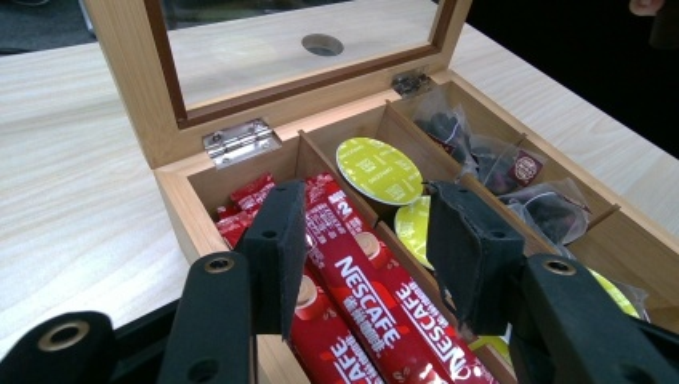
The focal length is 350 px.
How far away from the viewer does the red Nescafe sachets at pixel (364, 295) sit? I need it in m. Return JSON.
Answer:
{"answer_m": 0.142}
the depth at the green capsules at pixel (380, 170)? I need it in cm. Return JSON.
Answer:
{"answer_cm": 19.2}
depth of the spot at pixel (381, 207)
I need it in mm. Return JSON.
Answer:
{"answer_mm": 181}
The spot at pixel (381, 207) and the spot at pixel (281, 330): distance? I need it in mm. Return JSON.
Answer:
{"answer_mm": 110}
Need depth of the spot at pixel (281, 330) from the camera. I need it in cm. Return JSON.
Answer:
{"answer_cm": 7.9}
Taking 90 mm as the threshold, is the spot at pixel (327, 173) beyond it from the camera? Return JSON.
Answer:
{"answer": true}
